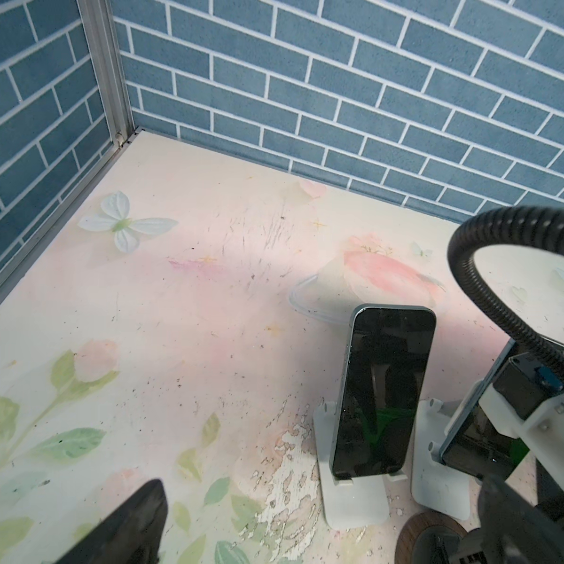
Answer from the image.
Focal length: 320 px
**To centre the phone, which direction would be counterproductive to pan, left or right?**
Left.

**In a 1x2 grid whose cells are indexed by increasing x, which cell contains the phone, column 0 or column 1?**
Column 1.

